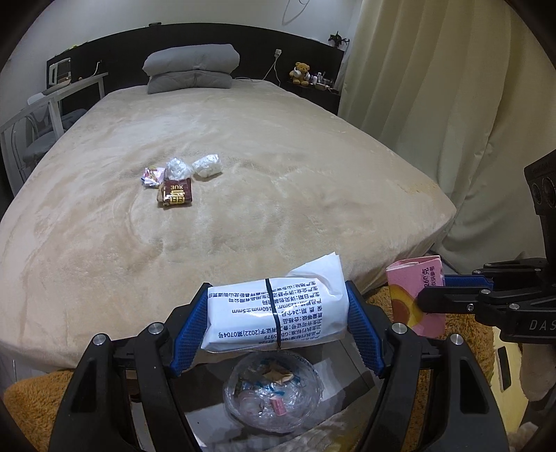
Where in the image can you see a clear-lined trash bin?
(273, 396)

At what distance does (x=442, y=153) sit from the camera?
2.977 feet

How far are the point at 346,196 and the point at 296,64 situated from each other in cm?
198.3

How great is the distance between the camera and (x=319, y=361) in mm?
638

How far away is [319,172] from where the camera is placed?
496 mm

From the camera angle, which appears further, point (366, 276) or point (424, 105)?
point (424, 105)

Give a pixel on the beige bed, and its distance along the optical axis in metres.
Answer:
[243, 139], 0.549 metres

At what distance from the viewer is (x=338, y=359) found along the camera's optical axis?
2.130ft

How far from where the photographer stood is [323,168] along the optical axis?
516mm

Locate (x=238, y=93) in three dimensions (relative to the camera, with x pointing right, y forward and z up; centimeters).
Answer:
(-24.6, 108.9, 83.7)

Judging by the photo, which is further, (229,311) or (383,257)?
(383,257)

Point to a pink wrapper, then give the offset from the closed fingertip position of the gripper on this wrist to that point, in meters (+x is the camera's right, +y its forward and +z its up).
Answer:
(152, 176), offset (-0.248, 0.226, 0.143)

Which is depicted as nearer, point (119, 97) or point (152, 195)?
point (152, 195)

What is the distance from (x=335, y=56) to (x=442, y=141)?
1664mm

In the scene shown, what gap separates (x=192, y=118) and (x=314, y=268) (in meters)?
0.767

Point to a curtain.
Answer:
[451, 121]

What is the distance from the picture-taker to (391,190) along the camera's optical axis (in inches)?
20.59

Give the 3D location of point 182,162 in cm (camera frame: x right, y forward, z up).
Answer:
(-18.9, 37.2, 13.4)

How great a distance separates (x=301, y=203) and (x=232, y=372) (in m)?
0.430

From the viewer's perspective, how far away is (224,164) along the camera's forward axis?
0.444 meters

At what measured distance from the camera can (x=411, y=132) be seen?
112.5 centimetres

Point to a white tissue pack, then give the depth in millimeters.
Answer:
(249, 319), 89 millimeters

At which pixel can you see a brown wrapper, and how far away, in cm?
(174, 192), 32.4 cm
